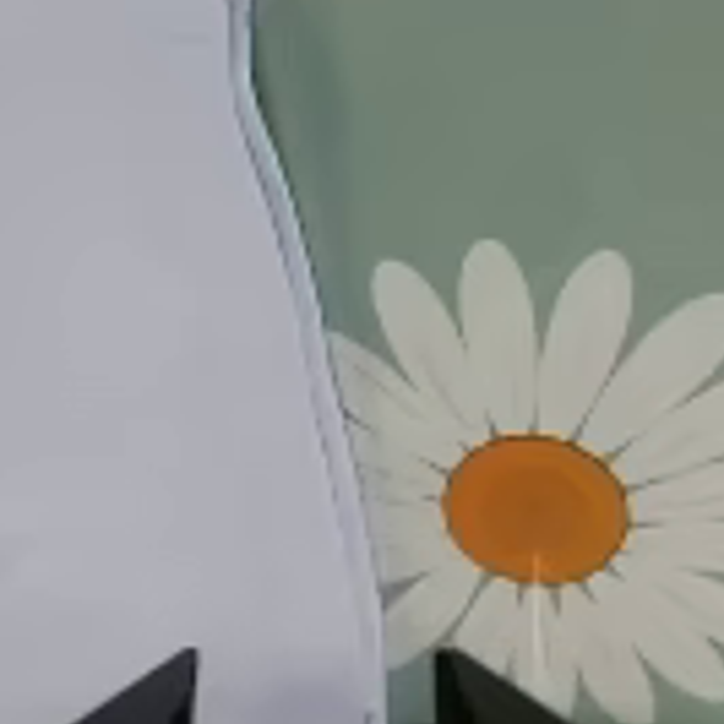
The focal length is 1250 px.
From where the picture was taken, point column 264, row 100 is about 23.7 centimetres away.
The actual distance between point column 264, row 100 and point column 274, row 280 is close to 3.7 centimetres.
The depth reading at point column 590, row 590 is 27.8 centimetres.
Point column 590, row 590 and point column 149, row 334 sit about 11.3 centimetres from each other.
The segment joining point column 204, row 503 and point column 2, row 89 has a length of 10.0 centimetres.
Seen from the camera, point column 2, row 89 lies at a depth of 24.6 centimetres.
